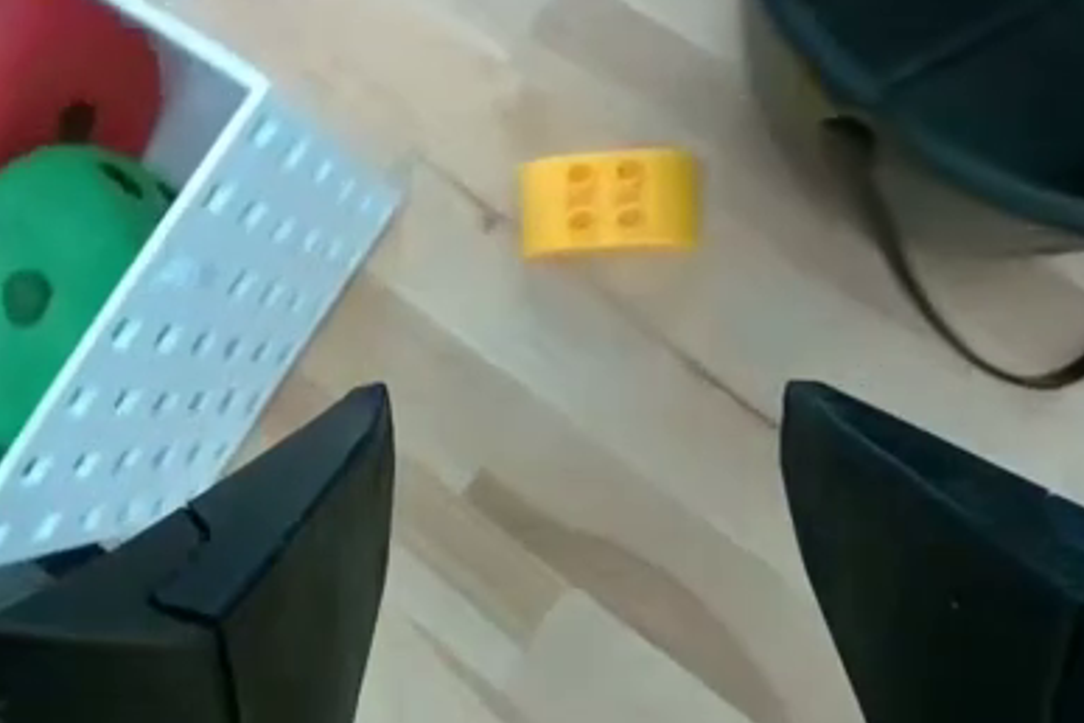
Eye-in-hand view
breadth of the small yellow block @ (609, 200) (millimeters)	32
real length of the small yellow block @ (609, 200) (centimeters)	6
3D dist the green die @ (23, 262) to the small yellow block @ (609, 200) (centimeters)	18
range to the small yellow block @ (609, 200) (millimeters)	304
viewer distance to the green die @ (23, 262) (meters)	0.27
